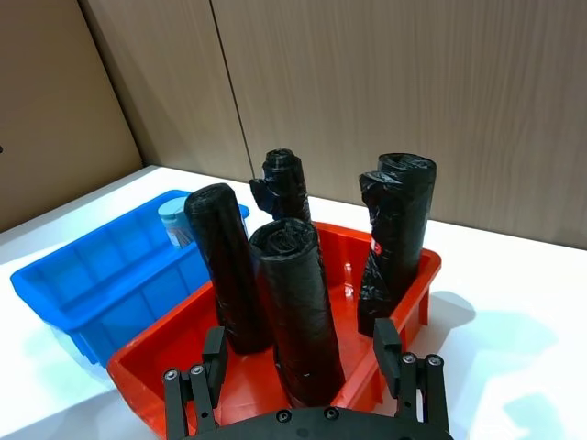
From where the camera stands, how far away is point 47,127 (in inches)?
30.34

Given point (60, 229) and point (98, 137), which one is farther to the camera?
point (98, 137)

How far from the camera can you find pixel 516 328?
325 mm

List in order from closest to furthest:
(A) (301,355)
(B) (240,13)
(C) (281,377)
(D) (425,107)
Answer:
(A) (301,355) → (C) (281,377) → (D) (425,107) → (B) (240,13)

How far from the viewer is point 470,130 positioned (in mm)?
414

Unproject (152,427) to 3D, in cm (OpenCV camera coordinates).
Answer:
(-8.8, 13.0, 22.5)

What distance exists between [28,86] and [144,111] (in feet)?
0.729

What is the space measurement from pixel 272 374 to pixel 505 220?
1.088 feet

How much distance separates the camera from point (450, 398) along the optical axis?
0.924ft

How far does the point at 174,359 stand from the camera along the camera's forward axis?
0.319m

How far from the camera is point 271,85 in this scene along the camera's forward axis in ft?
1.871

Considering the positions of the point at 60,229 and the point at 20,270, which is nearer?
the point at 20,270

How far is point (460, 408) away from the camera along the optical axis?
0.896 ft

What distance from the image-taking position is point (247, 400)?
0.307m

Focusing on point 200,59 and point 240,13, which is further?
point 200,59

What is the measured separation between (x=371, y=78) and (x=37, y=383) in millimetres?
512

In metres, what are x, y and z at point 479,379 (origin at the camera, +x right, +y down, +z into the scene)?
(0.151, 0.129, 0.290)

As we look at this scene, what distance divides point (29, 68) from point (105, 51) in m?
0.158

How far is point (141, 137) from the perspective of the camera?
0.909 metres

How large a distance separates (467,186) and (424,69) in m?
0.152

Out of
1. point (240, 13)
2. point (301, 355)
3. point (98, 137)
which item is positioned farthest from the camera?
point (98, 137)

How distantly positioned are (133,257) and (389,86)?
0.428 meters

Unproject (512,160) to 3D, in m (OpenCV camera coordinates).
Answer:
(0.246, -0.067, 0.401)
